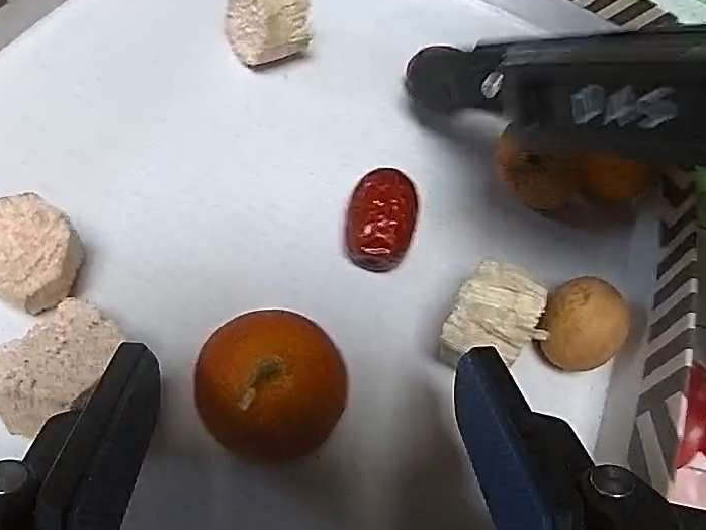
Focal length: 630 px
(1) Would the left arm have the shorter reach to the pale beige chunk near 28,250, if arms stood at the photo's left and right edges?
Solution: yes
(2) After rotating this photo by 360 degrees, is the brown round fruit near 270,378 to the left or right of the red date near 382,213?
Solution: left
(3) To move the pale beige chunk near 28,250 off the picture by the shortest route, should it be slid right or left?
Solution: left
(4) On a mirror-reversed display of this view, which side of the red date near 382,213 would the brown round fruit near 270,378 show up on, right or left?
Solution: right
